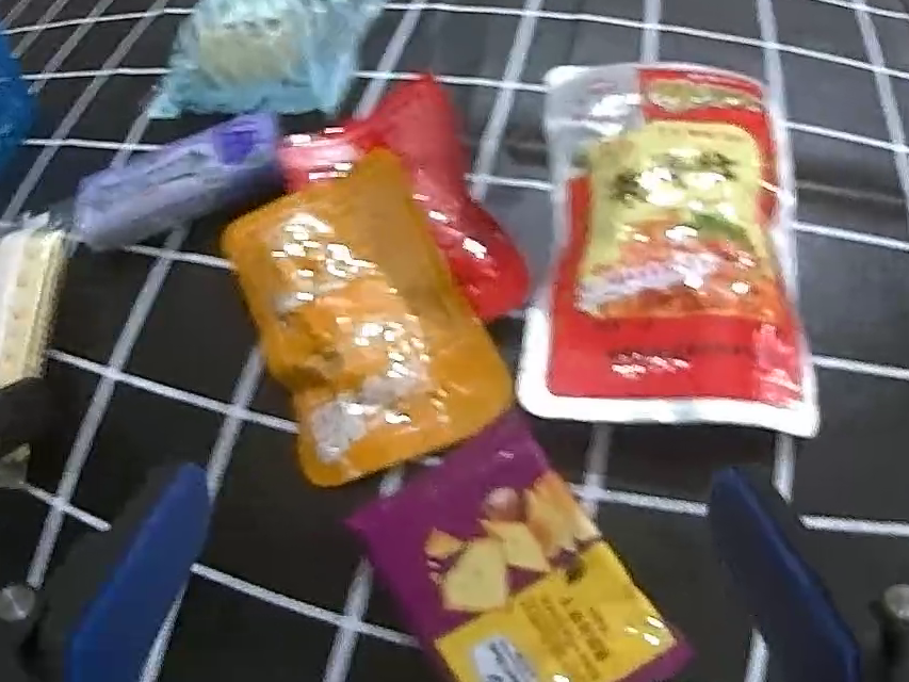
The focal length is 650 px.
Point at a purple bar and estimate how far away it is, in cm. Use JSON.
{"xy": [178, 189], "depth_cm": 20.5}
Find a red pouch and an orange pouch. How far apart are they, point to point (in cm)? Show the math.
Red pouch: pixel (444, 189), depth ≈ 19.4 cm
Orange pouch: pixel (370, 327), depth ≈ 17.9 cm
Gap across the image ≈ 4.5 cm
Depth gap = 19.4 - 17.9 = 1.5 cm
Straight-line distance = √(gap across the image² + depth gap²) = √(4.5² + 1.5²) = 4.7 cm
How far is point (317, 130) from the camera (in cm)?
23.5
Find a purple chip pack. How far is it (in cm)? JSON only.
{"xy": [519, 594], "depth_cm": 13.8}
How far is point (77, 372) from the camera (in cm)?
19.4
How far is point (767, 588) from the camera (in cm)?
8.3
